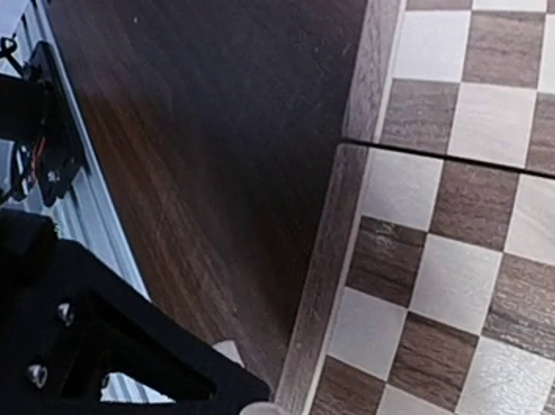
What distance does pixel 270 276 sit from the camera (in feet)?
0.904

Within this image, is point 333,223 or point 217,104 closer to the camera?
point 333,223

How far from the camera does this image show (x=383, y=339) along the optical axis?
0.657ft

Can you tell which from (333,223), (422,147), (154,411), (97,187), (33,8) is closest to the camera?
(154,411)

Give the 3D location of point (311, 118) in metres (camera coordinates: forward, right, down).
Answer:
(0.270, 0.017, -0.045)

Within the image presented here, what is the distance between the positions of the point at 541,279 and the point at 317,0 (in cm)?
18.9

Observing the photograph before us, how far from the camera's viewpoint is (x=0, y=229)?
5.47 inches

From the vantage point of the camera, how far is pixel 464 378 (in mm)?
176

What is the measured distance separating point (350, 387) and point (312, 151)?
0.118 meters

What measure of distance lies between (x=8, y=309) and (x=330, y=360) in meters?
0.131

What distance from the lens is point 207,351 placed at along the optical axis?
149 mm

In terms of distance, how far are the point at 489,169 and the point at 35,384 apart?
6.33 inches

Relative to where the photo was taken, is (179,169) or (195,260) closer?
(195,260)

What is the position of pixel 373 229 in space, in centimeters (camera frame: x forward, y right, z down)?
(20.9, 3.8, 0.9)

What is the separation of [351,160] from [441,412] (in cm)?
10.6

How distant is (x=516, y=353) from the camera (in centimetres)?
16.4

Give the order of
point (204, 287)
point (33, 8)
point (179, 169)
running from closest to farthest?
point (204, 287)
point (179, 169)
point (33, 8)

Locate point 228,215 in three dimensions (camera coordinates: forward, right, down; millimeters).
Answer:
(303, -28, 4)

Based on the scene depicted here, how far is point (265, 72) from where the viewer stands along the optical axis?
29.7 cm

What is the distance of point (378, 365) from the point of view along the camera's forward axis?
7.85 inches

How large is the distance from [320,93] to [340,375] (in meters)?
0.139

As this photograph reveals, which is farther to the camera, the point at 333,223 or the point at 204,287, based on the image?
the point at 204,287

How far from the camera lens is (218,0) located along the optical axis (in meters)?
0.334
